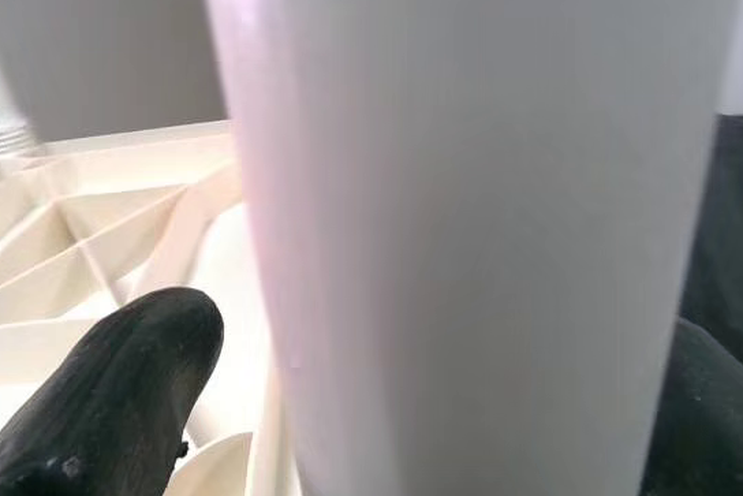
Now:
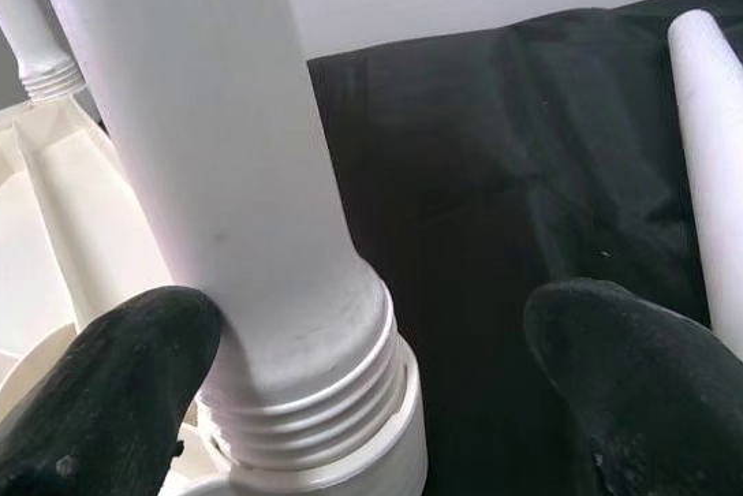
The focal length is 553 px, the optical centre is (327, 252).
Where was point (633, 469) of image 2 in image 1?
on the gripper
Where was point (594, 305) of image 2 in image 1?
on the gripper
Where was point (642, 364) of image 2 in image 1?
on the gripper
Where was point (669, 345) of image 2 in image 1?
on the gripper
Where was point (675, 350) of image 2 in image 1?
on the gripper
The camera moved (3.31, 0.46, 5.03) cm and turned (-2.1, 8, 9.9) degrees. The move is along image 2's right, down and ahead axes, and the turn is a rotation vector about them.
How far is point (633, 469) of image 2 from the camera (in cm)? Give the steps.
In image 1: it moves with the camera, so can't triangulate
Depth by eye ≈ 7.1 cm
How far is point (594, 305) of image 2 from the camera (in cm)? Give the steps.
In image 1: it moves with the camera, so can't triangulate
Depth by eye ≈ 8.2 cm
